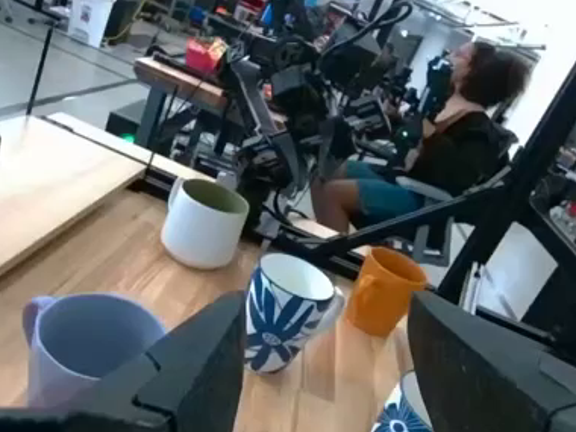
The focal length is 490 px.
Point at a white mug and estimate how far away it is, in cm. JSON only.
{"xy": [197, 225], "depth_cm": 62.1}
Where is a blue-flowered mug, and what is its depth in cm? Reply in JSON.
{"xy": [294, 300], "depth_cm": 43.8}
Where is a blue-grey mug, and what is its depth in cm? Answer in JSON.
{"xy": [90, 331], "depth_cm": 36.7}
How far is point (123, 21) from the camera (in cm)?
512.1
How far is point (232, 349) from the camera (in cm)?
8.7
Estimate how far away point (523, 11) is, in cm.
424.8
